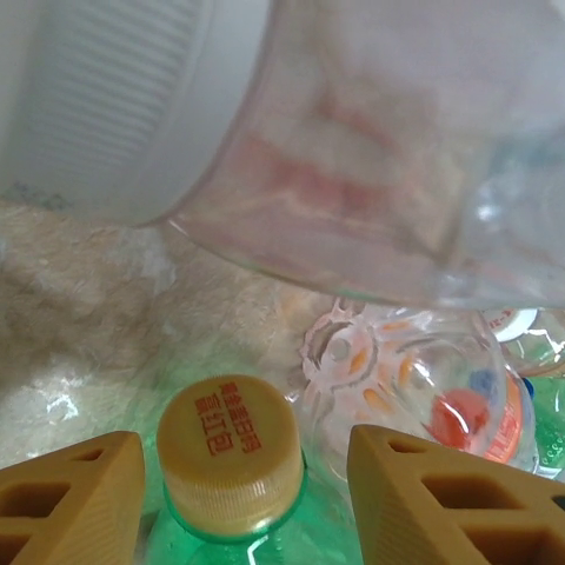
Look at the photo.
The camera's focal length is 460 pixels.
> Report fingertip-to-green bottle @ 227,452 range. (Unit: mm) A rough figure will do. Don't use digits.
ten millimetres
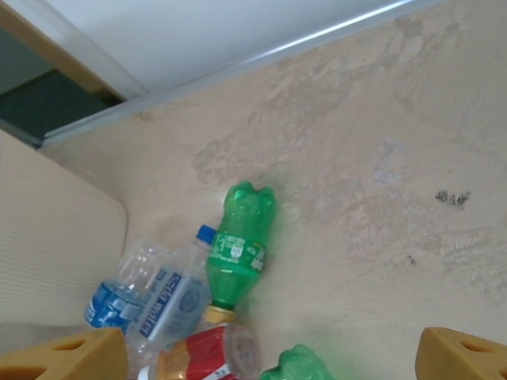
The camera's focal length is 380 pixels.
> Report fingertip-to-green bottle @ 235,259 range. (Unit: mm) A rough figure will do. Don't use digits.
three hundred eight millimetres
